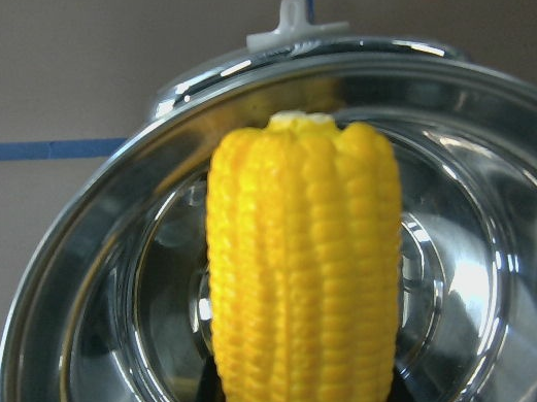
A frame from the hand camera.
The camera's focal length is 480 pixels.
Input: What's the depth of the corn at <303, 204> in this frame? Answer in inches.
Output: 5
